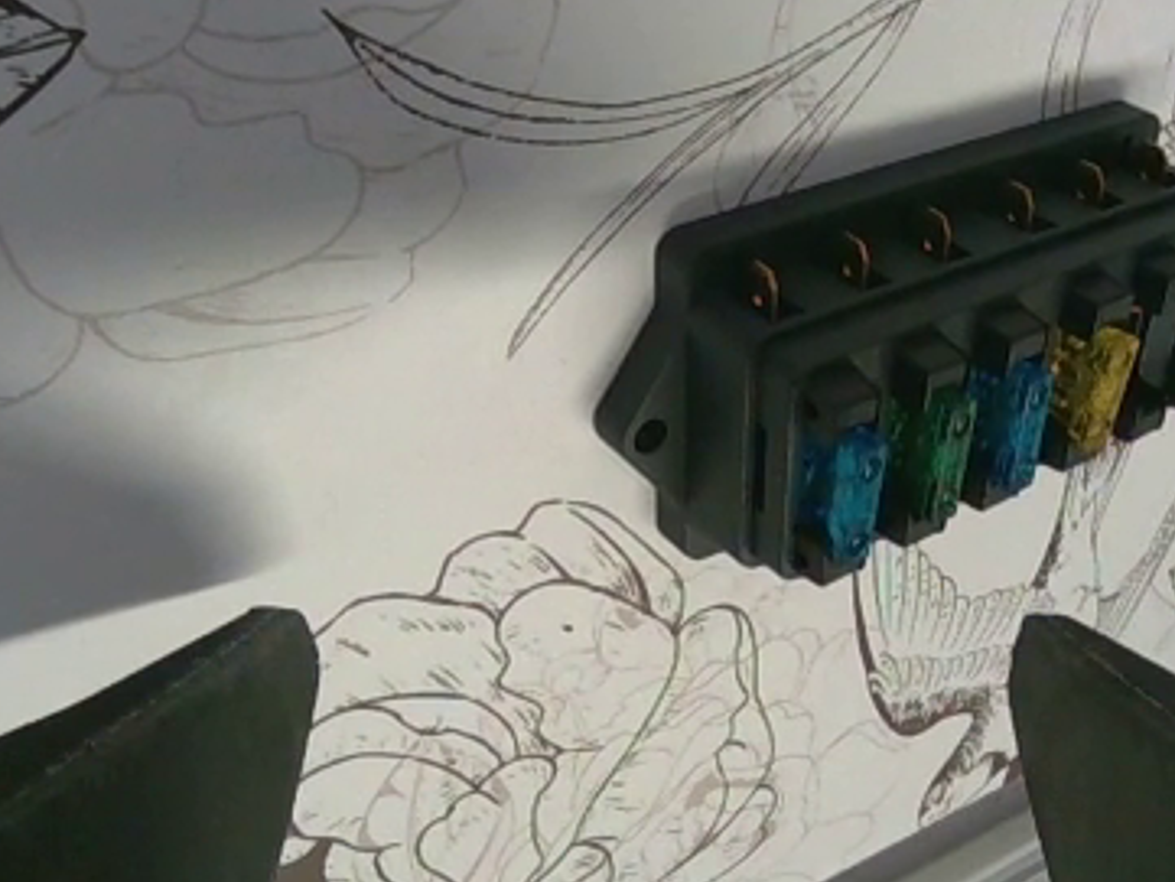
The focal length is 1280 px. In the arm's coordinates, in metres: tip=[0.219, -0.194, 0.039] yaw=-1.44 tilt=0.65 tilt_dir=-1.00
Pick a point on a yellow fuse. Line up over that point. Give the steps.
Yellow fuse: pixel (1095, 366)
Going straight down, the gripper lands at: (478, 491)
Error right in the image: about 0.082 m
Error up in the image: about 0.008 m
Image right, in the arm's axes = (cos(yaw), sin(yaw)) = (cos(-1.44), sin(-1.44)) = (0.130, -0.991)
Image up, in the arm's axes = (-sin(yaw), cos(yaw)) = (0.991, 0.130)
Move = error right * image right + error up * image up = 0.082 * (0.130, -0.991) + 0.008 * (0.991, 0.130) = (0.019, -0.080) m
Target = tip + move = (0.219, -0.194) + (0.019, -0.080) = (0.238, -0.274) m
Length of the move = sqrt(0.019^2 + (-0.080)^2) = 0.082 m
Lined up before moving (within 0.02 m)? 0.082 >= 0.02, so no
